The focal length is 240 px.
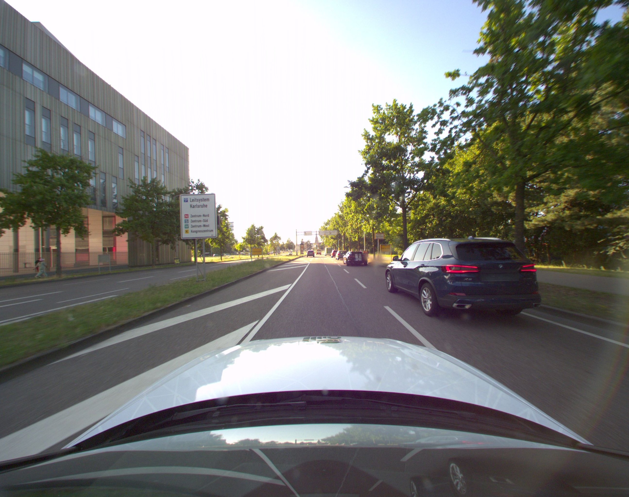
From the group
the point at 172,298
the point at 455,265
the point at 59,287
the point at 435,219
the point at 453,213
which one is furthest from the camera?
the point at 435,219

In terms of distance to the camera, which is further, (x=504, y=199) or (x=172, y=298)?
(x=504, y=199)

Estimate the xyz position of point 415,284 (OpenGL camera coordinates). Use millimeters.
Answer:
(2427, -920, -5906)

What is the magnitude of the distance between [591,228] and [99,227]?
5100 centimetres

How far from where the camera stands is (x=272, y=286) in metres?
9.84

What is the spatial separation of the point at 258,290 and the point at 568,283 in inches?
430

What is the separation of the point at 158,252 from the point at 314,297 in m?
40.9

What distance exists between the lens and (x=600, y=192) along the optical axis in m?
7.15

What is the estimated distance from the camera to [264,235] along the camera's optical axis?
7738 centimetres

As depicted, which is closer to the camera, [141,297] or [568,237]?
[141,297]

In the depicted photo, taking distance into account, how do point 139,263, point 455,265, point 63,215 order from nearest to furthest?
point 455,265, point 63,215, point 139,263

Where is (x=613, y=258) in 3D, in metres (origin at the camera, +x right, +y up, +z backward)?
(18.80, -0.71, -15.02)

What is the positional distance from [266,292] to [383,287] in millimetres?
4482

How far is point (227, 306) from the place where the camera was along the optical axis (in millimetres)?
6560

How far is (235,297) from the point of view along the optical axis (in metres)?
7.70

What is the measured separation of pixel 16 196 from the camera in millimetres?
17205

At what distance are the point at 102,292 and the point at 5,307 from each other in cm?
256

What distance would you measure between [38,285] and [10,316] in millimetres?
12053

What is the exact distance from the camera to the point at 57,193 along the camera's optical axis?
56.4 feet

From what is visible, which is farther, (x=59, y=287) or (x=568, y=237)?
(x=568, y=237)

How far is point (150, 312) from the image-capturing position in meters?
5.43

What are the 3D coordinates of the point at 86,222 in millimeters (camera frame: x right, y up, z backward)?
(-18904, 2005, -19162)

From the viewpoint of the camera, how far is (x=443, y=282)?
183 inches
